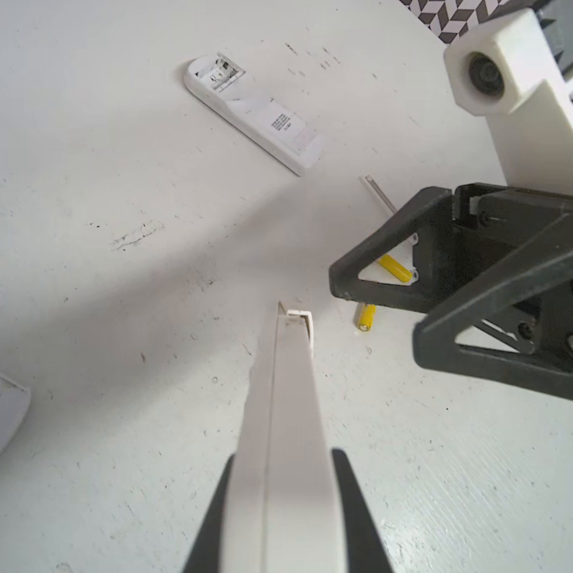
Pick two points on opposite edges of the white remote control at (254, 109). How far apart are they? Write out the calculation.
Actual size ≈ 14.8 cm
Edges: (192, 61), (317, 158)
Size in pixels = √((317 - 192)² + (158 - 61)²) = 158 px
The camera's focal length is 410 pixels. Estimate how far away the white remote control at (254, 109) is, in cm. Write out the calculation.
Depth = focal length · actual size / size in pixels = 410 · 14.8 / 158 = 38.4 cm
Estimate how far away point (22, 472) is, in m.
0.209
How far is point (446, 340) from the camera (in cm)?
14.9
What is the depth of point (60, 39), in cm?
37.8
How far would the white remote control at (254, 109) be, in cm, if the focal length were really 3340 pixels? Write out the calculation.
Depth = focal length · actual size / size in pixels = 3340 · 14.8 / 158 = 312.9 cm
